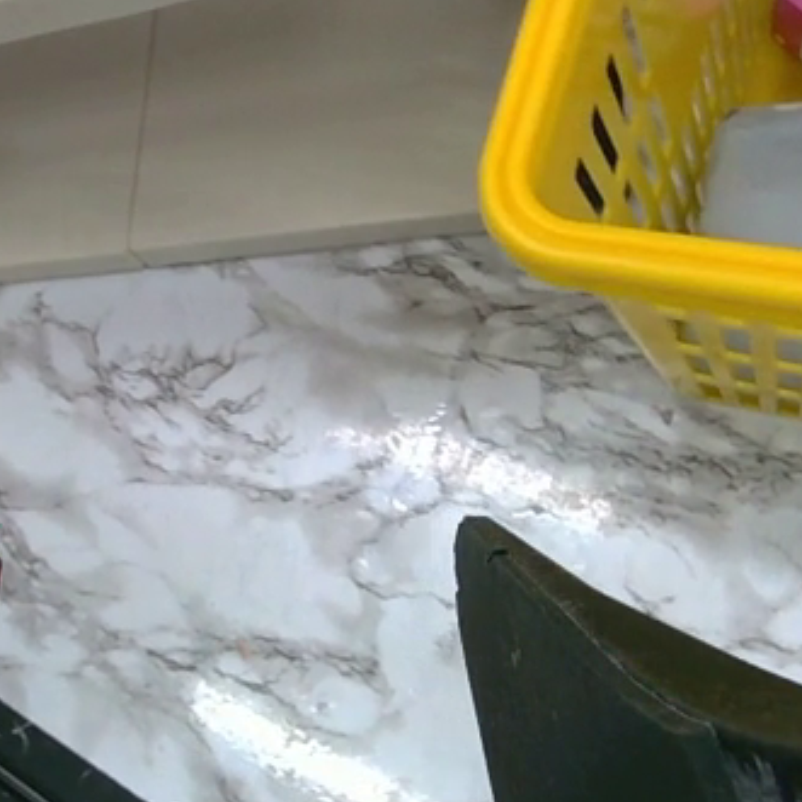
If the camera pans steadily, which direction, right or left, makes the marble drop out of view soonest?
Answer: right
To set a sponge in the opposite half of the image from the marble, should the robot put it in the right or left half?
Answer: right
